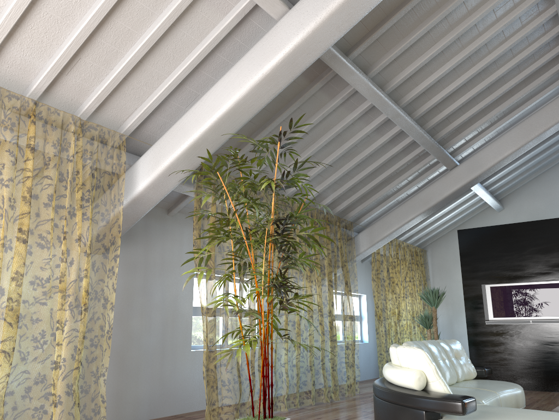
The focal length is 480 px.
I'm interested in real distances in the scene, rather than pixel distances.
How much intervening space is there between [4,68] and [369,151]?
165 inches

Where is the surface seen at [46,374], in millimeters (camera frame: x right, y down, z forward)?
(-4004, 2815, 8306)

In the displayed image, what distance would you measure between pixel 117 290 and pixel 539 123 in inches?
227

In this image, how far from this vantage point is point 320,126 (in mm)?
5485

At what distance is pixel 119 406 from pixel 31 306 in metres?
4.70

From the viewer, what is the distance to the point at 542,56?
6.04 m

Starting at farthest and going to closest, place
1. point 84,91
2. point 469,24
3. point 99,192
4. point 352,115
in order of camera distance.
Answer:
point 99,192 → point 352,115 → point 469,24 → point 84,91

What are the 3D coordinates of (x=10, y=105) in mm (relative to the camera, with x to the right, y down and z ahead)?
(-5227, -2018, 9394)

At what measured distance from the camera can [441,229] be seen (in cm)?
1011

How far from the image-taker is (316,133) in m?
5.57

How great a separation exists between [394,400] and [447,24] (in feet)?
12.1

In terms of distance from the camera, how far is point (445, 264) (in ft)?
33.3

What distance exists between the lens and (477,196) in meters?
9.11

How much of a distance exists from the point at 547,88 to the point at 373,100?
10.9 ft

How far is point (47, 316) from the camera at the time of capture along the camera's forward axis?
27.5 ft

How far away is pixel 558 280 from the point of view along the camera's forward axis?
740 cm

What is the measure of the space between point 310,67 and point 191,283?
2894 millimetres

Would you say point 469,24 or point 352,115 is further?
point 352,115

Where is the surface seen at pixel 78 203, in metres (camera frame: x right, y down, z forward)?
(-6.23, -0.19, 14.99)

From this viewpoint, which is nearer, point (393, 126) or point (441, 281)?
point (393, 126)

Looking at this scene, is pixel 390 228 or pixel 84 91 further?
pixel 390 228

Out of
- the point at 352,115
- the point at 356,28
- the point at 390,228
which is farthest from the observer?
the point at 390,228

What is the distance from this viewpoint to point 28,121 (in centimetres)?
941
